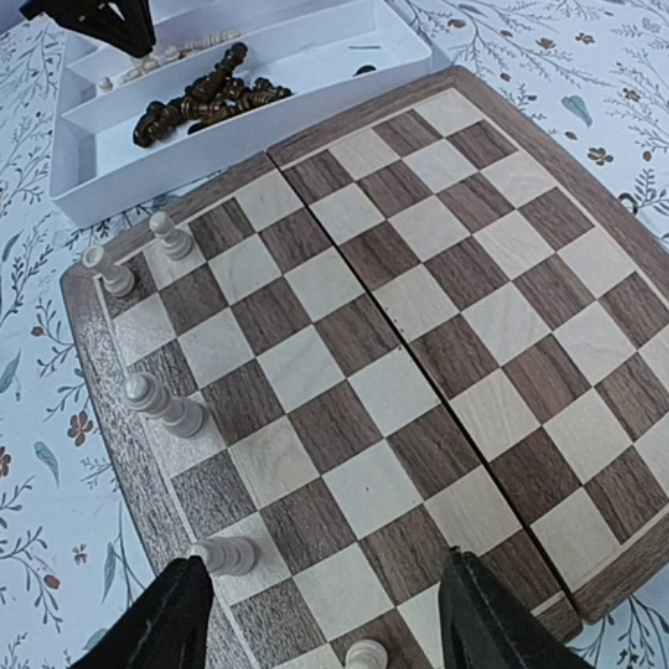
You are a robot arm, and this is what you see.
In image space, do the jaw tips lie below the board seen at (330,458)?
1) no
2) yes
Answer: 2) yes
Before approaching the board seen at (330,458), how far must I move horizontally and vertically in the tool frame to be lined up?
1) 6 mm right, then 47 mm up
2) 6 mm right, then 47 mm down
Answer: 2) 6 mm right, then 47 mm down
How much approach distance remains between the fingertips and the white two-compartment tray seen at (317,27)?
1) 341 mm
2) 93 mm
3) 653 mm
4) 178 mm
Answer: 1) 341 mm
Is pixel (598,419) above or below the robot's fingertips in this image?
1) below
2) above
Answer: 2) above
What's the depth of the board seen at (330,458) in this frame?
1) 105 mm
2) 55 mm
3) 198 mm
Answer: 3) 198 mm
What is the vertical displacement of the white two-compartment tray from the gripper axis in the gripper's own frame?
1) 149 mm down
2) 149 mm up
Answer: 2) 149 mm up
